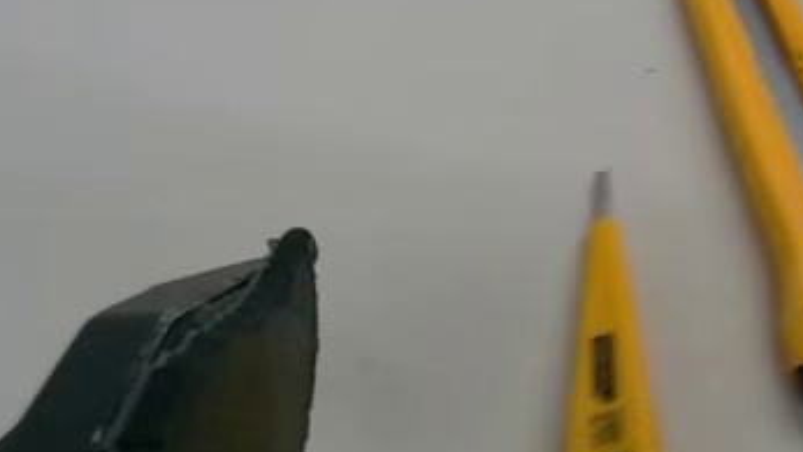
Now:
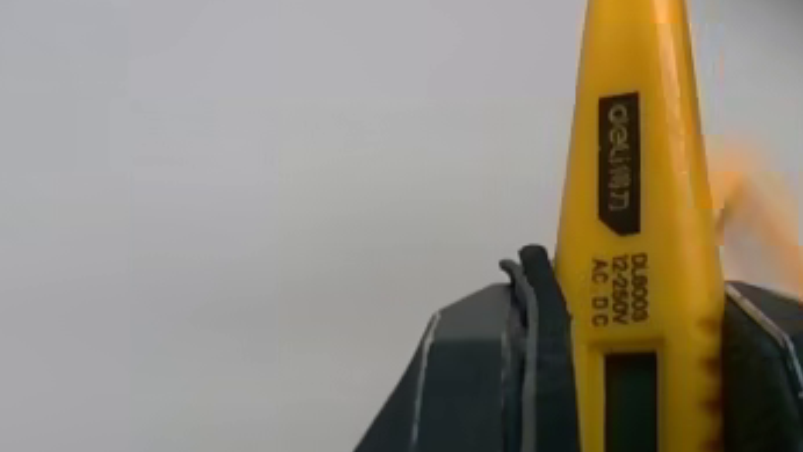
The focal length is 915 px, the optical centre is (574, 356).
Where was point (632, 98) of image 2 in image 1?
moved
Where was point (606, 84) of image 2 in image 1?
moved
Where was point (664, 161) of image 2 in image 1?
moved
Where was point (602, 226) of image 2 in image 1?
moved
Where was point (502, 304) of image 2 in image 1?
on the gripper
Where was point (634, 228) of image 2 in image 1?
moved
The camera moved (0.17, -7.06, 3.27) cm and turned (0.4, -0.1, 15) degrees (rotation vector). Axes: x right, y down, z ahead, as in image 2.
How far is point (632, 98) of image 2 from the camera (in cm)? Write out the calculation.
Match in image 1: it moved, so can't triangulate
Depth: about 9.2 cm
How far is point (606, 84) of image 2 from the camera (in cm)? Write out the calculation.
Match in image 1: it moved, so can't triangulate
Depth: about 9.3 cm
